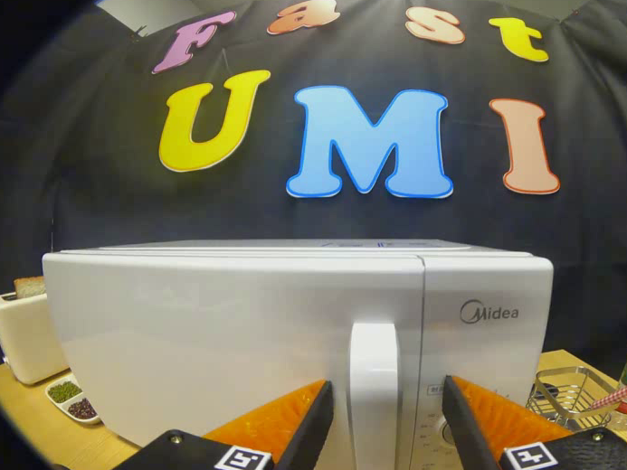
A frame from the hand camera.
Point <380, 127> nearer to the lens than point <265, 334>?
no
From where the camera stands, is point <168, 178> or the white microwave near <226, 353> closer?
The white microwave near <226, 353> is nearer.
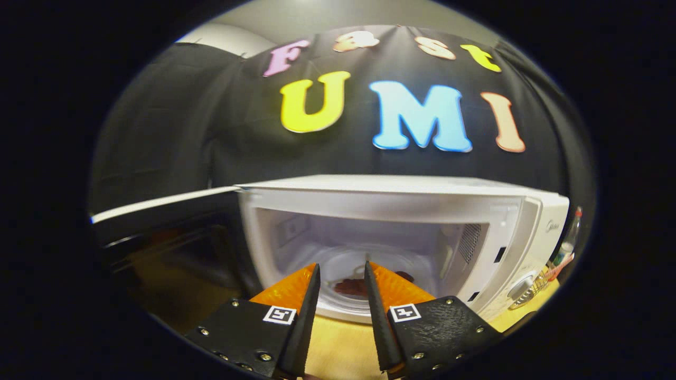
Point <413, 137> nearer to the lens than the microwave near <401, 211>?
no
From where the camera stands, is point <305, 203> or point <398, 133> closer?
Point <305, 203> is nearer.
